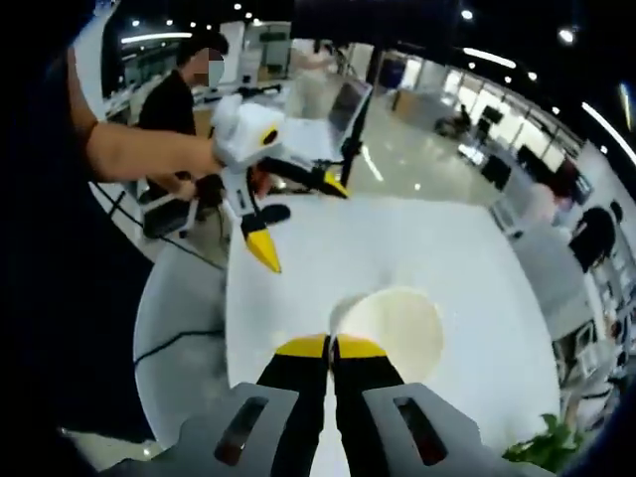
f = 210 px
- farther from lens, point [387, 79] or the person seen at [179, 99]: point [387, 79]
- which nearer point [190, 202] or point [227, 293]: point [227, 293]
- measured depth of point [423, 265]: 0.588 m
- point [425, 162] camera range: 3.180 m
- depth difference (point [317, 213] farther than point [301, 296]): 0.180 m
